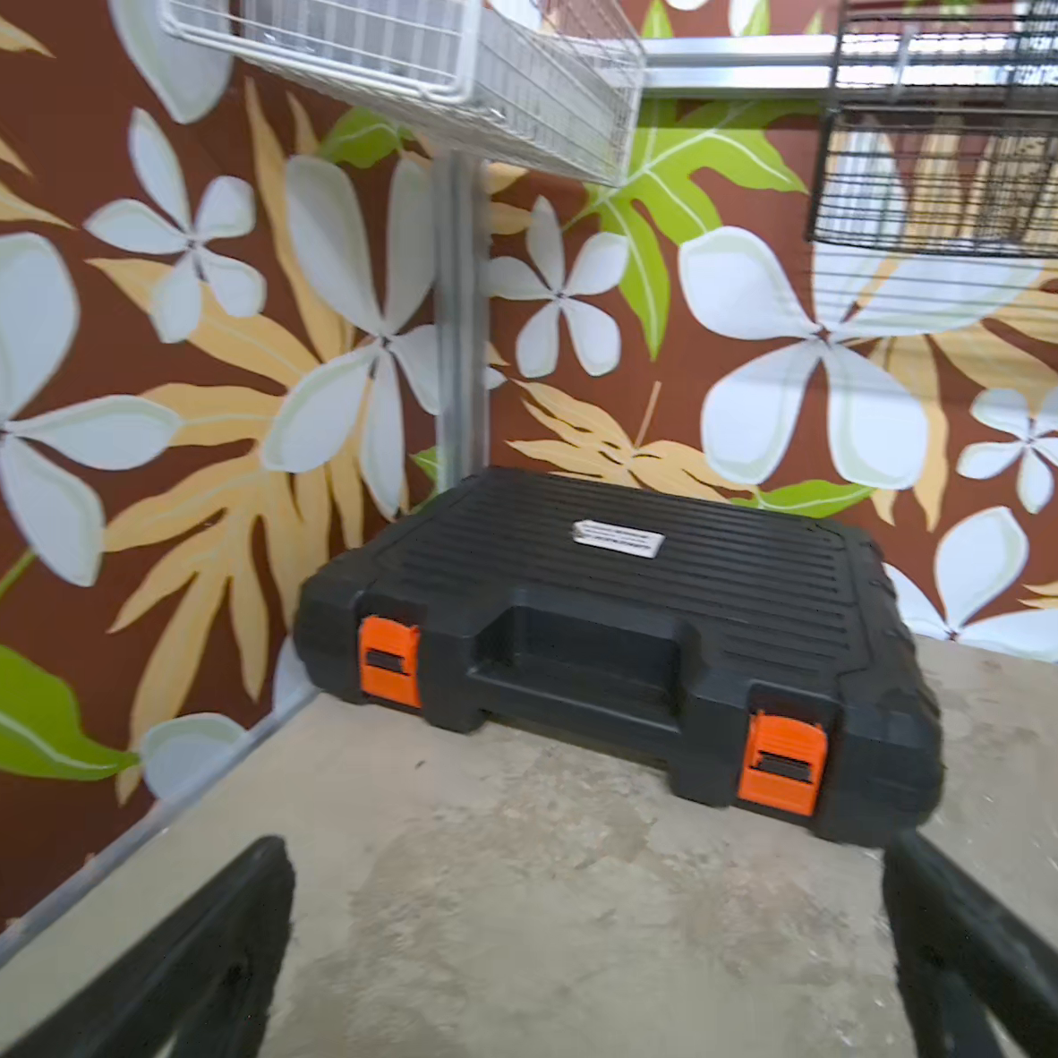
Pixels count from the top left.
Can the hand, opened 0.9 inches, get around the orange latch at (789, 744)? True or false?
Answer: False
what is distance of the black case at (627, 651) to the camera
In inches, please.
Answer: 14 inches
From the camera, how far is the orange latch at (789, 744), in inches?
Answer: 11 inches
